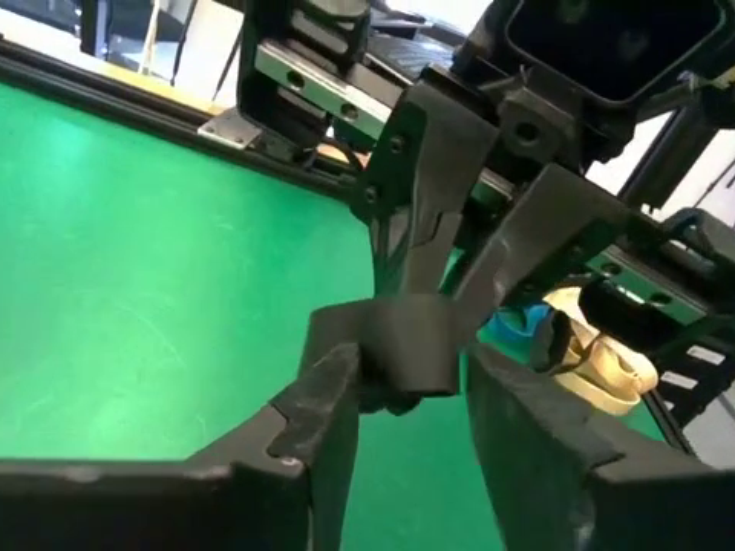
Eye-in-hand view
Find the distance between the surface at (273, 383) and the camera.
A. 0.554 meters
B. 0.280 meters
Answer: B.
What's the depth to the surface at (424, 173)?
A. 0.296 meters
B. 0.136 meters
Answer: B.
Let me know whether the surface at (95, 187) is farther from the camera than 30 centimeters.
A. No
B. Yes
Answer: B.
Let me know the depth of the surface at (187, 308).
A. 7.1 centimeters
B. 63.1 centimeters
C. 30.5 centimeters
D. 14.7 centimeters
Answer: C.
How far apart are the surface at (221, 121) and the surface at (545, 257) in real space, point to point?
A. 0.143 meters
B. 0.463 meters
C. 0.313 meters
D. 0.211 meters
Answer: B.
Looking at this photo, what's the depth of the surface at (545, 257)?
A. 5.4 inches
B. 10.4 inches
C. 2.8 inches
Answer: A.
